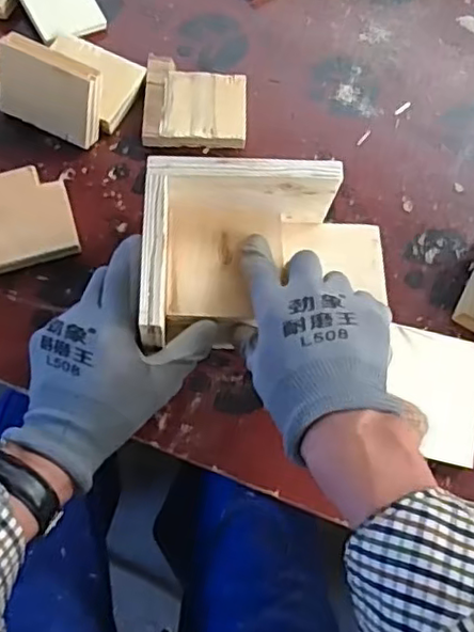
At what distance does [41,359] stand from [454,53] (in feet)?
1.56

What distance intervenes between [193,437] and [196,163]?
7.91 inches

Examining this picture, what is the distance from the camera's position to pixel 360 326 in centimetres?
42.0

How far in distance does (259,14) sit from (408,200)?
0.789ft

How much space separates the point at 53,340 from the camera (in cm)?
45.4

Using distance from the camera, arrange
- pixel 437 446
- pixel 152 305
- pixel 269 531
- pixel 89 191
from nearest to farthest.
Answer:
pixel 152 305, pixel 437 446, pixel 89 191, pixel 269 531

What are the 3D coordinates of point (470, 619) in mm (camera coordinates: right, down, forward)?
(109, 140, 330)

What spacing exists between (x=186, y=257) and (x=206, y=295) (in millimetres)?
33

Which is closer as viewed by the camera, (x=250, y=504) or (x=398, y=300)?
(x=398, y=300)

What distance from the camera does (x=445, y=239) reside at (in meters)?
0.56

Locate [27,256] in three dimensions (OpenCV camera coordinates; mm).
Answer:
(-166, -47, 513)

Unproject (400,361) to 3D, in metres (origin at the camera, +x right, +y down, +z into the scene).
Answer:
(0.123, 0.033, 0.507)

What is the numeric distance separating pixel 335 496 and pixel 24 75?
0.40 meters

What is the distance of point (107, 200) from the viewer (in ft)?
1.81

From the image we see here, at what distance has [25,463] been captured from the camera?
42.9 centimetres

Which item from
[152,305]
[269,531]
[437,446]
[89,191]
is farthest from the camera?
[269,531]

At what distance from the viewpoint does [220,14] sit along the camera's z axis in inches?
24.45

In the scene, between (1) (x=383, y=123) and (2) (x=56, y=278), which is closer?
(2) (x=56, y=278)

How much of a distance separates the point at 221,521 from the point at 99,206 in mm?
306

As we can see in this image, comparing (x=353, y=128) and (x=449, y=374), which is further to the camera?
(x=353, y=128)

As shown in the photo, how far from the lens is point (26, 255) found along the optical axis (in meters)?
0.51

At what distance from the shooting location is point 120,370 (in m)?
0.45

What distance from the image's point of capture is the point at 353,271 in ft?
1.72
